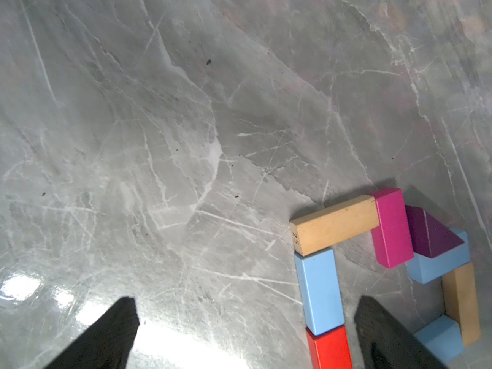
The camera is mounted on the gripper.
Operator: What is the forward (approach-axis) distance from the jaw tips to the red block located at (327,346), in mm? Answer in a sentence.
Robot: The forward distance from the fingertips along the approach axis to the red block located at (327,346) is 60 millimetres.
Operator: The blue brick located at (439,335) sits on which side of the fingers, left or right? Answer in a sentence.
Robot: To line up with the blue brick located at (439,335), the gripper must shift right.
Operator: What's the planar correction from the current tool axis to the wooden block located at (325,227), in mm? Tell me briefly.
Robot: Shift 59 millimetres right and 48 millimetres down.
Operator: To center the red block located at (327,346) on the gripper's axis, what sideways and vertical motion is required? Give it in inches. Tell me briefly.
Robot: Move the gripper 2.4 inches right and 5.1 inches down.
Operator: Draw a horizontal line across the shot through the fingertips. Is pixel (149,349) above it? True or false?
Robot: False.
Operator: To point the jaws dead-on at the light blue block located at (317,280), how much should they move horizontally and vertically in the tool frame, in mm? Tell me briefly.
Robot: You'd move 52 millimetres right and 81 millimetres down.
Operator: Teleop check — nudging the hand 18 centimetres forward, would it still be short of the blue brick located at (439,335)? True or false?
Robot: False.
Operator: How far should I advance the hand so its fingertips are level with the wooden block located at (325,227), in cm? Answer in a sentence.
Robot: For the fingertips to be even with the wooden block located at (325,227), the arm must advance 10.0 centimetres.
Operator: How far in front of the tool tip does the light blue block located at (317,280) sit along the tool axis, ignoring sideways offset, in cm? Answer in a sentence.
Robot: Along the tool axis, the light blue block located at (317,280) sits beyond the tool tip by 8.1 centimetres.
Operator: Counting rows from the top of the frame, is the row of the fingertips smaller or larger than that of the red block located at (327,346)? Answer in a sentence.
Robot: The row number is smaller for the fingertips.
